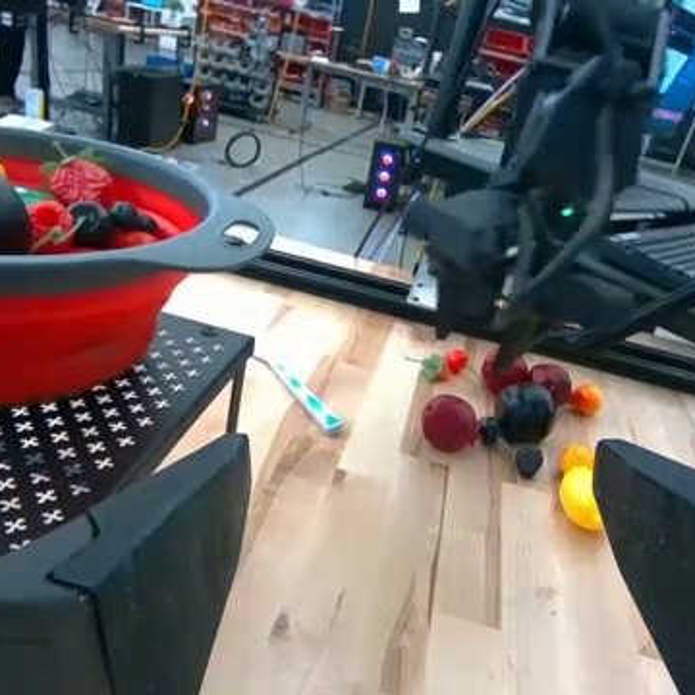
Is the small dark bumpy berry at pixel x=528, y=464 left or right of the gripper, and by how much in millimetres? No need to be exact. right by 99 millimeters
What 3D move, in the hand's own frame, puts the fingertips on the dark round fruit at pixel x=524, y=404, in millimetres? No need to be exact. right by 104 millimeters, then down by 139 millimeters, then forward by 329 millimeters
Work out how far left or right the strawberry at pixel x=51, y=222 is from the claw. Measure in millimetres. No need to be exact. left by 141 millimeters
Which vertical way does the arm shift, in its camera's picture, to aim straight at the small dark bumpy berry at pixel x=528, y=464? down
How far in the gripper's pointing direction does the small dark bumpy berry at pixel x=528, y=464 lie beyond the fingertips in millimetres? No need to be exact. 283 millimeters
